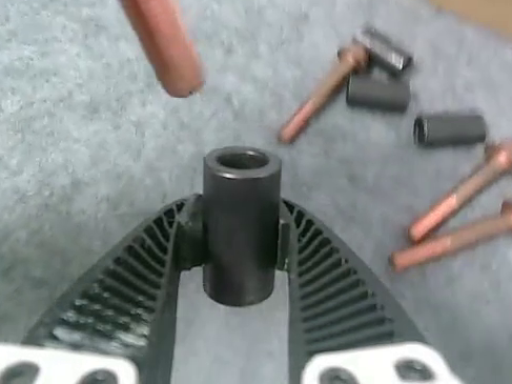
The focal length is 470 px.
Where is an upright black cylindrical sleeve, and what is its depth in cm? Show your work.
Pixel: (241, 227)
Edges: (241, 146), (241, 305)
Apparent size = 305 - 146 = 159 px
Actual size ≈ 4.2 cm
Depth = focal length × actual size / apparent size = 470 × 4.2 / 159 = 12.4 cm
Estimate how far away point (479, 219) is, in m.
0.25
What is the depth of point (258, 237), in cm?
12.0
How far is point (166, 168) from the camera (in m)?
0.27
